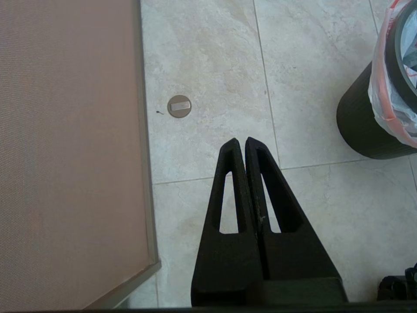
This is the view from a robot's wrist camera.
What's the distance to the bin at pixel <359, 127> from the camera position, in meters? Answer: 0.564 meters.
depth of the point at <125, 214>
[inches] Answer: 20.7 inches.
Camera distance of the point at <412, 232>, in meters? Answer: 0.609 meters.
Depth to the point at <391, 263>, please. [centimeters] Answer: 59.2 centimeters.
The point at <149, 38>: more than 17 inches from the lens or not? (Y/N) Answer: Y.
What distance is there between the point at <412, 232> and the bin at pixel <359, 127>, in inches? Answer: 11.0 inches.
